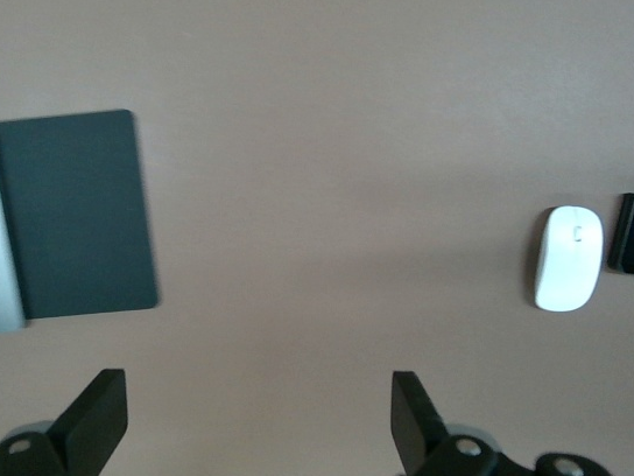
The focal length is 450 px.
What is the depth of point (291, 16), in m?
0.436
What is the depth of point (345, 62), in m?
0.444
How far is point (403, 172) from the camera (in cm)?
46.2
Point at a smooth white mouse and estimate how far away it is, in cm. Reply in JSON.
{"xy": [569, 265], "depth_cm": 45.8}
